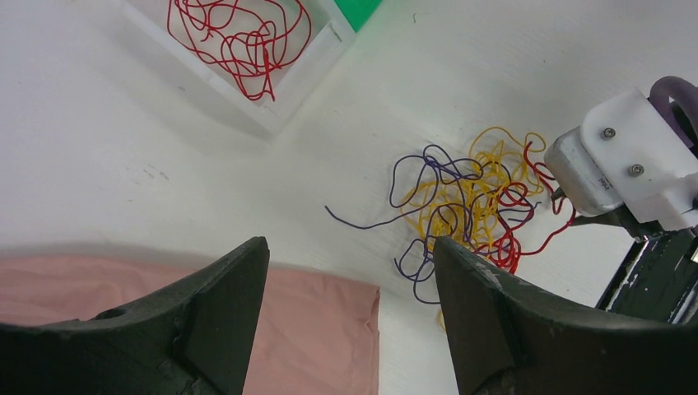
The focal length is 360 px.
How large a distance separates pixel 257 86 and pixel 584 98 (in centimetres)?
32.8

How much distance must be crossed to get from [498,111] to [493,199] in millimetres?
88

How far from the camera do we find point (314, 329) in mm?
349

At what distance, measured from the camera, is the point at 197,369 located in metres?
0.081

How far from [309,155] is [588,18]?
311mm

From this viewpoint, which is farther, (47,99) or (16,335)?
(47,99)

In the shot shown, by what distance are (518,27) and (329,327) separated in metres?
0.352

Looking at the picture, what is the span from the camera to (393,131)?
355 millimetres

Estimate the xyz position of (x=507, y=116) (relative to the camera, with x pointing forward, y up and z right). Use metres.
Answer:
(0.354, 0.082, 0.152)

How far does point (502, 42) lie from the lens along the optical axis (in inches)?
13.91

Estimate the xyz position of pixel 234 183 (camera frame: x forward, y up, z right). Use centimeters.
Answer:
(35.8, 1.5, -12.1)

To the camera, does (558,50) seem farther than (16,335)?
Yes

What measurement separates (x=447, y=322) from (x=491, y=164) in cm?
26.0

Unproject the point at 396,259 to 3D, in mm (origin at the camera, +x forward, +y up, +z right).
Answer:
(357, -61, 41)

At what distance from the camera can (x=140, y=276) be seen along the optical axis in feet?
1.068

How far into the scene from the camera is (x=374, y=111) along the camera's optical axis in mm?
355

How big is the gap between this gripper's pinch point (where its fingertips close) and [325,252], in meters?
0.213

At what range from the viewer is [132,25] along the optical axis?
1.168 ft

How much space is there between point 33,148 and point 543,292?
46.8 cm

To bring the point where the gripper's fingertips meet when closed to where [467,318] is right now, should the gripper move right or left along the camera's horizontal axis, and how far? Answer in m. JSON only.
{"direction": "right", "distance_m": 0.035}

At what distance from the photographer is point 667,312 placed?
0.354 metres

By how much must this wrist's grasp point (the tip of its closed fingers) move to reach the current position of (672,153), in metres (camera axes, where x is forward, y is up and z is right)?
(0.015, 0.040, 0.150)

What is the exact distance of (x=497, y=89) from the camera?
1.161 feet

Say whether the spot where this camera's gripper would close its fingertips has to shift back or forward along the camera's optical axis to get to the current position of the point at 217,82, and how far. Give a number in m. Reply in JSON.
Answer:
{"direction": "forward", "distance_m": 0.131}

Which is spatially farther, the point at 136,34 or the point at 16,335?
the point at 136,34
